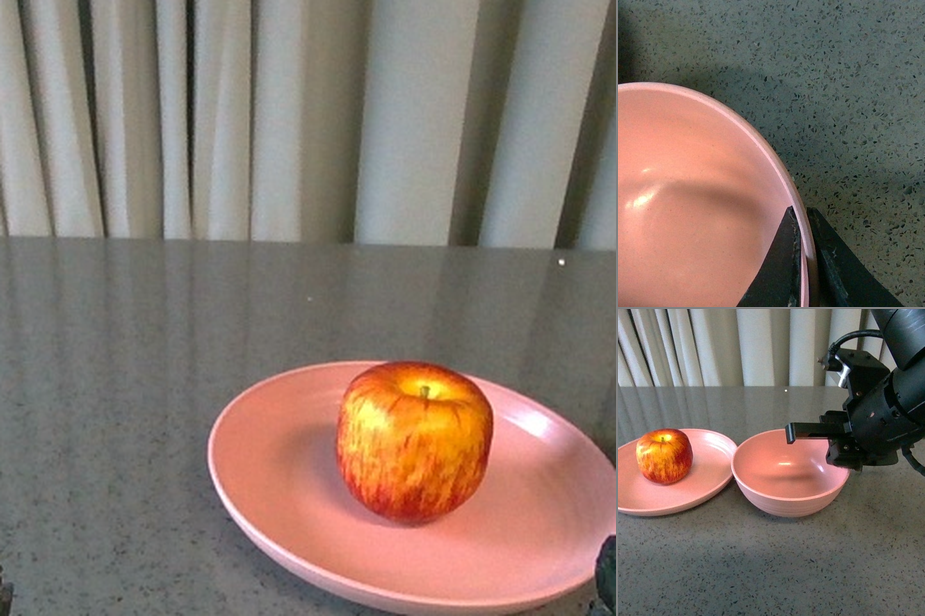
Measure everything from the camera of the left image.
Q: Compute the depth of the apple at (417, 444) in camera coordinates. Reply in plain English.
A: About 30 centimeters.
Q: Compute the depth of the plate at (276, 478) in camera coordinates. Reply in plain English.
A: About 36 centimeters.
